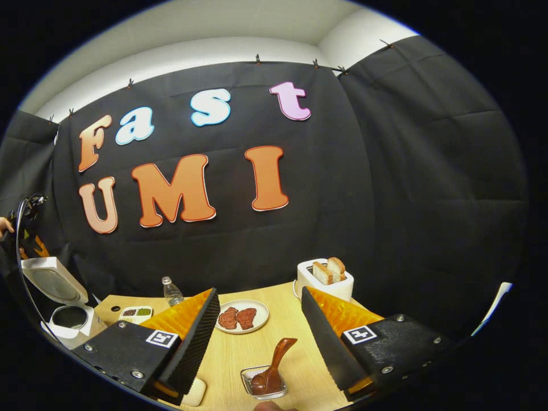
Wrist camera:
Is point (x=375, y=236) farther from the camera than point (x=232, y=187), or is it the other way around?
Answer: Point (x=375, y=236).
Estimate the true distance between point (x=379, y=156) and point (x=295, y=223).
Answer: 66.5 cm.
How far is point (x=258, y=75) from where the picture was taken?
Answer: 80.1 cm.
Point (x=295, y=223) — depth?
Answer: 87.6 cm.
Measure point (x=157, y=280) to point (x=232, y=187), straight line.
Answer: 68.1 cm.
